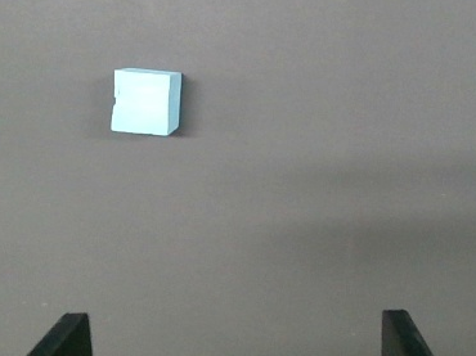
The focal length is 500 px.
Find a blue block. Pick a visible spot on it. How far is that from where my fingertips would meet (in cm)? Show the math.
Where the fingertips would meet: at (239, 344), depth ≈ 16.4 cm
Blue block: at (147, 93), depth ≈ 50.0 cm
Ahead = object depth - fingertip depth = 50.0 - 16.4 = 33.6 cm
Right of the fingertips ≈ -11.3 cm
Down from the fingertips ≈ -12.5 cm
Distance = sqrt(ahead^2 + right^2 + down^2) = sqrt(33.6^2 + (-11.3)^2 + (-12.5)^2) = 37.6 cm
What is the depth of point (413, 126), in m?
0.57
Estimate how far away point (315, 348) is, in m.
0.63
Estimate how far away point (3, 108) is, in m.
0.56
